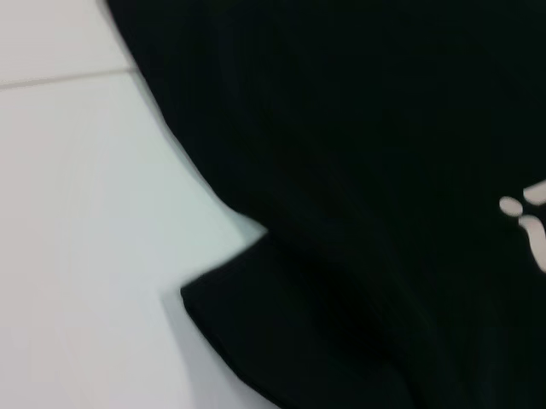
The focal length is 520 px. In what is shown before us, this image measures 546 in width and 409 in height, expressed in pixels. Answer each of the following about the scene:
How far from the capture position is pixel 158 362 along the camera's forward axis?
223 millimetres

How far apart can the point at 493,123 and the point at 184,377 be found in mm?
264

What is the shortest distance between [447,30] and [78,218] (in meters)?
0.31

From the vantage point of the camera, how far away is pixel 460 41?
0.40 meters

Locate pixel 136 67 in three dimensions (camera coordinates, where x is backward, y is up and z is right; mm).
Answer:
(-316, 85, -79)

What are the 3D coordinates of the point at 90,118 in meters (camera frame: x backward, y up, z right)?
(-0.288, 0.049, -0.097)

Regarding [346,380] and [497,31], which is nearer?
[346,380]

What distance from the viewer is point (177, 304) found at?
23.9cm

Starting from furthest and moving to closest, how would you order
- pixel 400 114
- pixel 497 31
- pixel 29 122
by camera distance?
1. pixel 497 31
2. pixel 400 114
3. pixel 29 122

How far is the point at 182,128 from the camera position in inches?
11.69

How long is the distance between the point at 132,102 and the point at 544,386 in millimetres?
263

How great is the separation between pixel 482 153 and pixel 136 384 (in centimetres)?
25.0

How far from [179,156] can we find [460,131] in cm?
18.5

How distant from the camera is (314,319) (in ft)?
0.81

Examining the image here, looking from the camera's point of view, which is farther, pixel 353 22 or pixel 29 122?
pixel 353 22

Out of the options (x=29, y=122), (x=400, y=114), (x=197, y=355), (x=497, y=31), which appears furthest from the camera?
(x=497, y=31)

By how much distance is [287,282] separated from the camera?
25.6 centimetres

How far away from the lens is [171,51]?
12.86 inches

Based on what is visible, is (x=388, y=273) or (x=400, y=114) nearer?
(x=388, y=273)

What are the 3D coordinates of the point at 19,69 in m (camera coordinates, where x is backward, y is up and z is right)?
(-0.296, 0.078, -0.140)

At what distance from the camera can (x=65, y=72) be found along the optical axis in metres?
0.30

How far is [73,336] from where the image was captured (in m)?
0.22

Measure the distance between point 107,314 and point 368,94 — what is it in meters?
0.22
